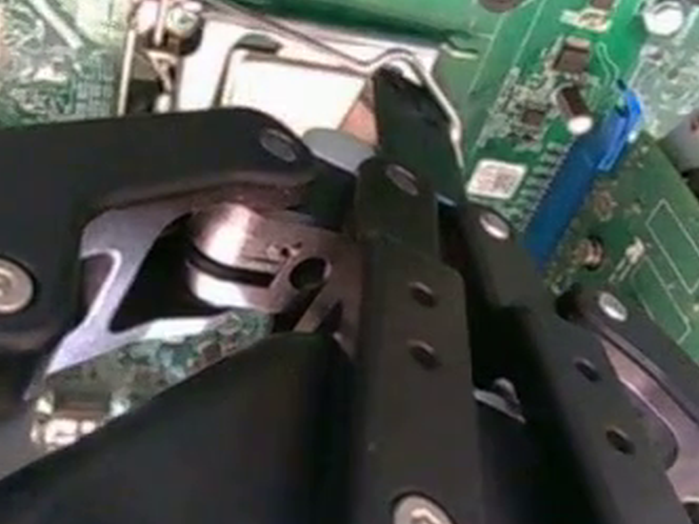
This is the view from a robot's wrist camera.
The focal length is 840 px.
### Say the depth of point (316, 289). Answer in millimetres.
118 millimetres.

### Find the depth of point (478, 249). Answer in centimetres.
11.9 centimetres.

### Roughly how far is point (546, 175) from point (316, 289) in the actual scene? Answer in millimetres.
114 millimetres.

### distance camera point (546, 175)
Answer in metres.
0.215 metres.

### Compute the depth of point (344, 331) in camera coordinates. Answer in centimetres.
9.3 centimetres.

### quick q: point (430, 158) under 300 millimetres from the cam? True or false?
True.

